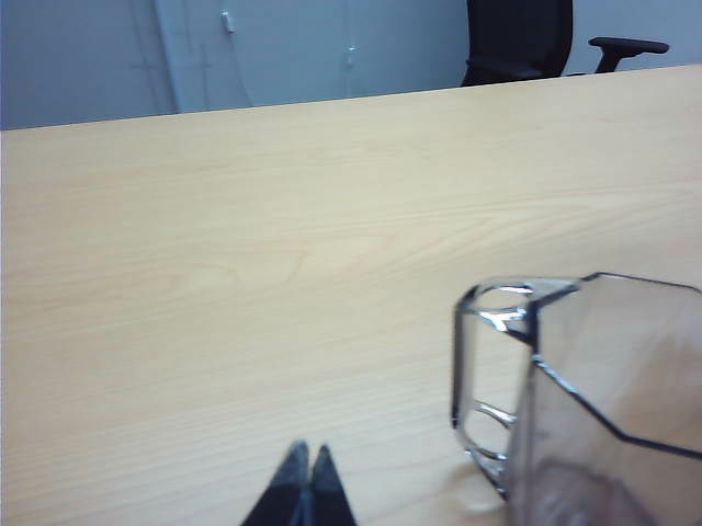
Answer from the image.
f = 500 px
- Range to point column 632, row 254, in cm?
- around 38cm
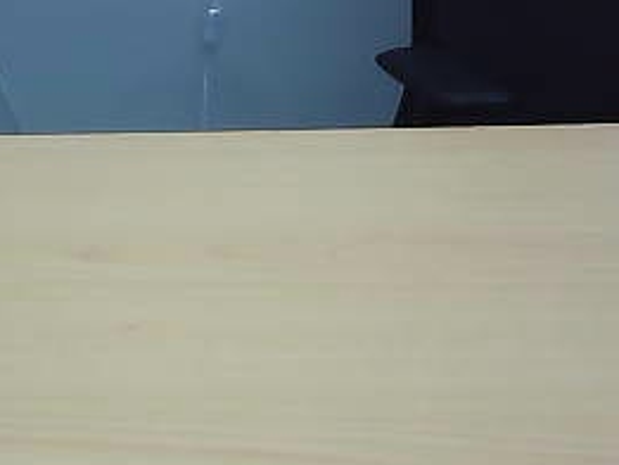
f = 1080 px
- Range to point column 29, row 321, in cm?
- around 48cm
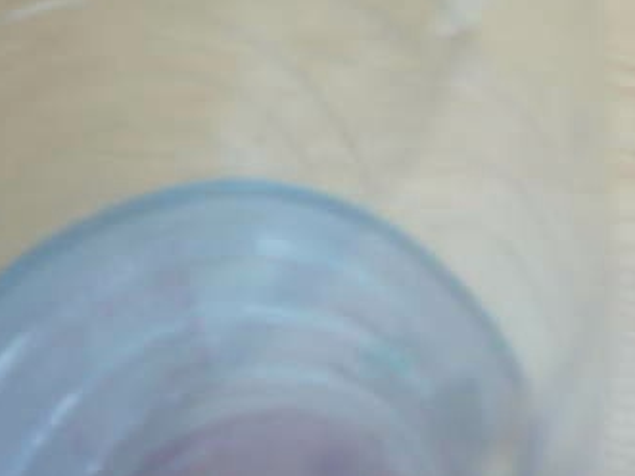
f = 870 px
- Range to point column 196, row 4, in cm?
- around 34cm
